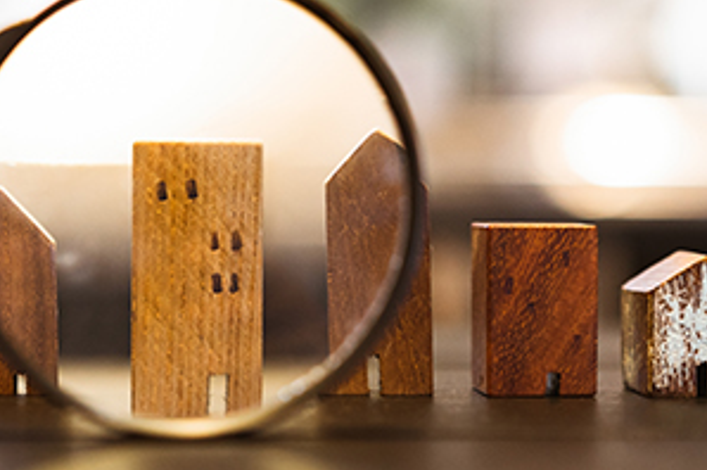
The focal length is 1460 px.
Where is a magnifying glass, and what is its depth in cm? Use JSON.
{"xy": [162, 193], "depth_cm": 25.7}
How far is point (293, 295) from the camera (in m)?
0.269
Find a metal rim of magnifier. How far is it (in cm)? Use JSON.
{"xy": [333, 357], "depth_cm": 25.2}
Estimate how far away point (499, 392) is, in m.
0.272
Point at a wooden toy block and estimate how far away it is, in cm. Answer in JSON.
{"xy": [195, 278], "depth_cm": 25.7}
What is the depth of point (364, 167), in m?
0.267
